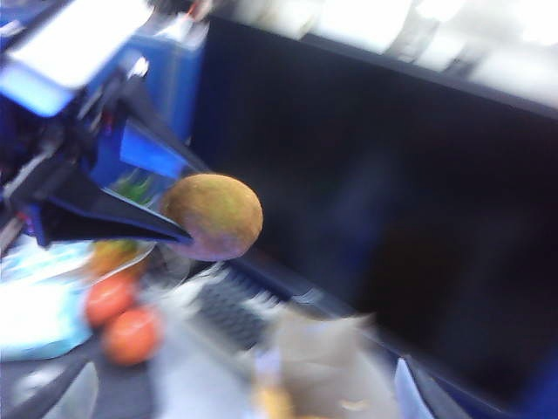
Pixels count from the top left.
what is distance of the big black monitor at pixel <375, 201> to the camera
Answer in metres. 0.532 m.
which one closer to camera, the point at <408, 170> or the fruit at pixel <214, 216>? The fruit at pixel <214, 216>.
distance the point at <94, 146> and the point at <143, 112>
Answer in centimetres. 3.7 cm.
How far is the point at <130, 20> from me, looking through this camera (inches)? 7.3 in.
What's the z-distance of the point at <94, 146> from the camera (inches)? 9.8 in.
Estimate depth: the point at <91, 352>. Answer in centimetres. 60.5 cm.
